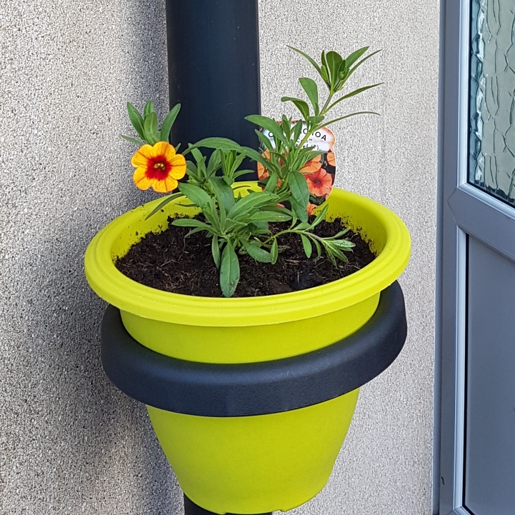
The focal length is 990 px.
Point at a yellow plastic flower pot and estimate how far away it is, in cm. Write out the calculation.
Pixel: (256, 343)
Endpoints: (228, 511), (253, 186)
Apparent size = √((253 - 228)² + (511 - 186)²) = 326 px
Physical size ≈ 24.8 cm
Depth = focal length · physical size / apparent size = 990 · 24.8 / 326 = 75.3 cm
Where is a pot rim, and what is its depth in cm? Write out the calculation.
Pixel: (247, 306)
Endpoints: (93, 288), (407, 263)
Apparent size = √((407 - 93)² + (288 - 263)²) = 315 px
Physical size ≈ 22.5 cm
Depth = focal length · physical size / apparent size = 990 · 22.5 / 315 = 70.7 cm
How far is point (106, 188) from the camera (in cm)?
87.0
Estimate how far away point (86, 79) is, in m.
0.827
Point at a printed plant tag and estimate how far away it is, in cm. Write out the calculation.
Pixel: (314, 166)
Endpoints: (296, 121), (323, 202)
Apparent size = √((323 - 296)² + (202 - 121)²) = 85 px
Physical size ≈ 7.4 cm
Depth = focal length · physical size / apparent size = 990 · 7.4 / 85 = 86.2 cm
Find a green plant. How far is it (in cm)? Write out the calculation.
Pixel: (223, 169)
Endpoints: (151, 214), (376, 86)
Apparent size = √((376 - 151)² + (214 - 86)²) = 259 px
Physical size ≈ 20.3 cm
Depth = focal length · physical size / apparent size = 990 · 20.3 / 259 = 77.6 cm
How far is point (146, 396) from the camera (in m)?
0.732
